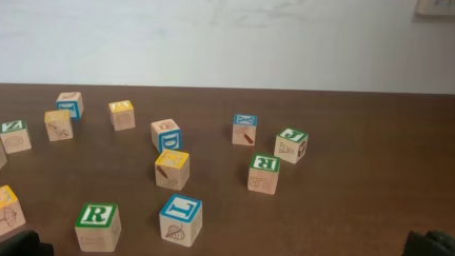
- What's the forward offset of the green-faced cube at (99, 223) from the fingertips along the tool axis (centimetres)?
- Still 16.0 cm.
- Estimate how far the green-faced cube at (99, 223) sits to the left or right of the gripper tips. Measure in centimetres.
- 9.6 cm left, roughly.
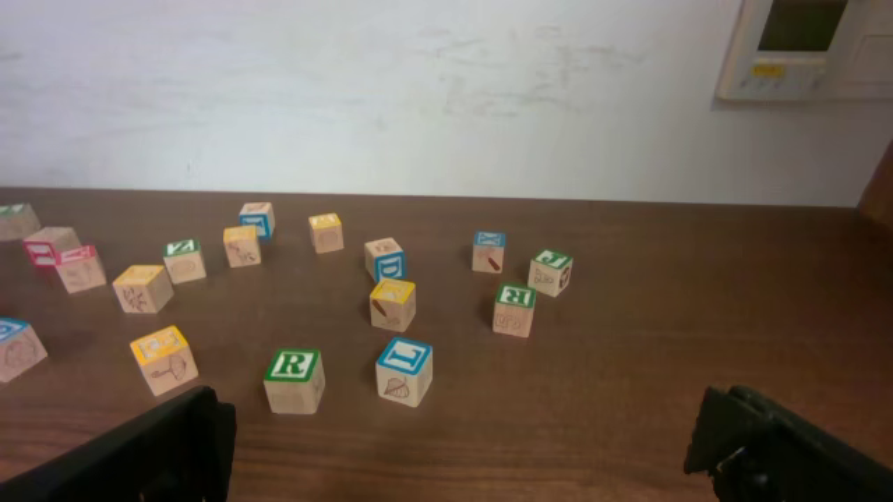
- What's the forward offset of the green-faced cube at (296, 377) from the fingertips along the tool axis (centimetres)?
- Still 16.0 cm.
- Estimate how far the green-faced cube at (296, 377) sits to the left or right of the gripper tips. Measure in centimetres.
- 9.6 cm left, roughly.
